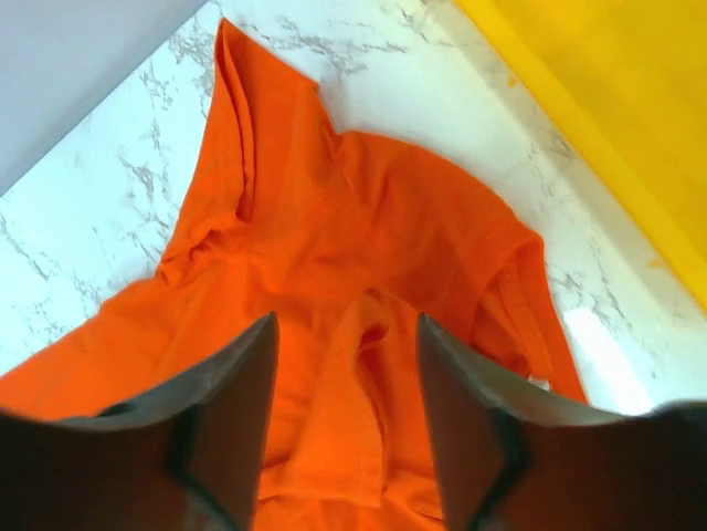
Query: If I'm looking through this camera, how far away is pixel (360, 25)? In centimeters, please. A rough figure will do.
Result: 29 centimeters.
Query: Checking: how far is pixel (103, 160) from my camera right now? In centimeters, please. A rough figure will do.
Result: 37 centimeters.
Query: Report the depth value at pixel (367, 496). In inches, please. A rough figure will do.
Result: 11 inches.
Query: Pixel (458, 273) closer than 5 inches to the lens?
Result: No.
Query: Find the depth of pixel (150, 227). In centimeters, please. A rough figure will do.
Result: 35 centimeters.
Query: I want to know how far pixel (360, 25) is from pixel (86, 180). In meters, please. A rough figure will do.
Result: 0.27 meters.
